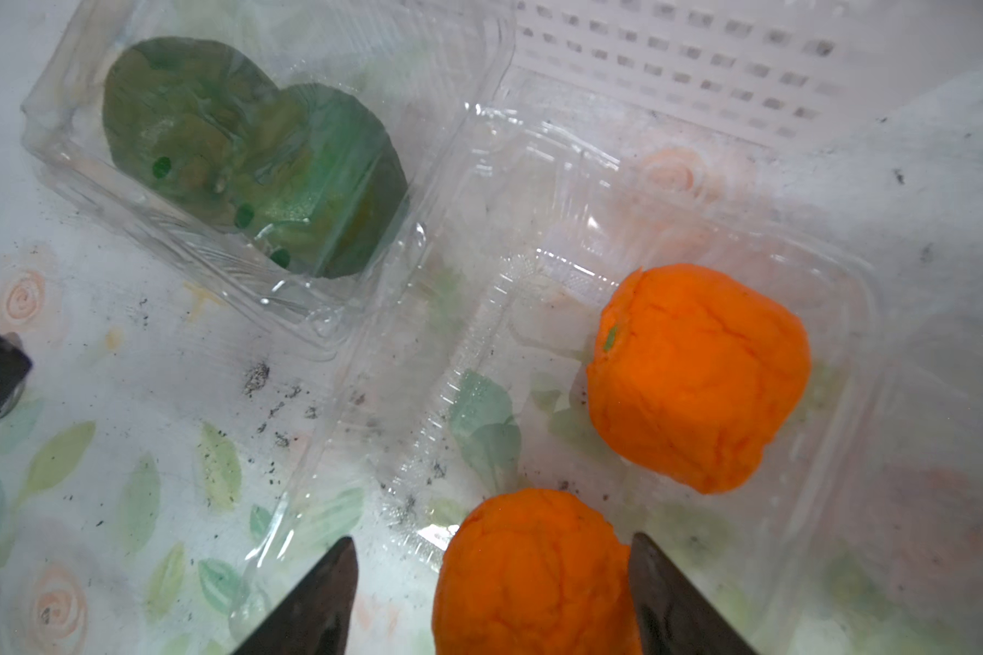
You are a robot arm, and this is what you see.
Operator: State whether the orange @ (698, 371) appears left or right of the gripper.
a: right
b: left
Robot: a
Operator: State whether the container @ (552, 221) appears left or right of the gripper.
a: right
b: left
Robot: a
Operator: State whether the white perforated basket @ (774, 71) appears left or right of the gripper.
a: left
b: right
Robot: b
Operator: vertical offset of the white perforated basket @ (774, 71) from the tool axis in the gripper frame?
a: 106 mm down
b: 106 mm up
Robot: b
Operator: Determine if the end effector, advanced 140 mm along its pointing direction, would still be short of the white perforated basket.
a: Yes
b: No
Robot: b
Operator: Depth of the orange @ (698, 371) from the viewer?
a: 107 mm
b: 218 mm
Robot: a
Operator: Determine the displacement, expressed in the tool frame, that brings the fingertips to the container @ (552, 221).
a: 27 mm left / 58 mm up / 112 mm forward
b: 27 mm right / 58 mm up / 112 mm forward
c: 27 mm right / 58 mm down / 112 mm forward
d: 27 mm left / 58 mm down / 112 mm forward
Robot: b
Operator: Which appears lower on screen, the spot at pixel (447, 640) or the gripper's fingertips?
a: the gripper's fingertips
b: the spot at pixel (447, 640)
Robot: b
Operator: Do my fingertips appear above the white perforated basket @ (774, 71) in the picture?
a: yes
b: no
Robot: b
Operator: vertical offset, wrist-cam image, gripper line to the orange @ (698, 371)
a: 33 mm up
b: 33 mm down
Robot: a
